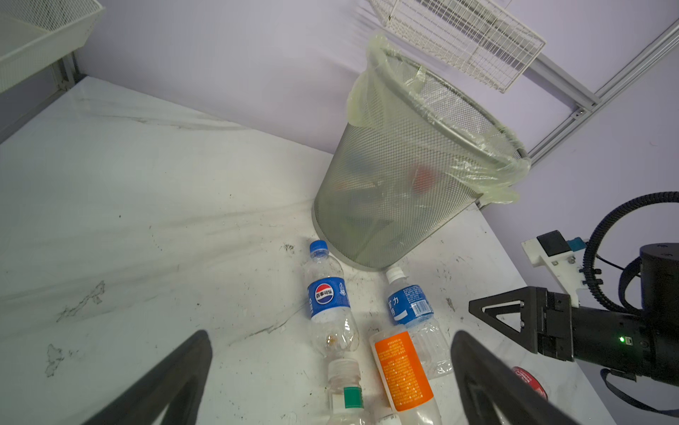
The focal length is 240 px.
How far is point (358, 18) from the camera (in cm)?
47.6
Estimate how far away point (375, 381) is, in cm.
34.0
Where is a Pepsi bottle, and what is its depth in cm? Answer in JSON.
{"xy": [333, 331], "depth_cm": 30.7}
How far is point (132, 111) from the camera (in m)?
0.46
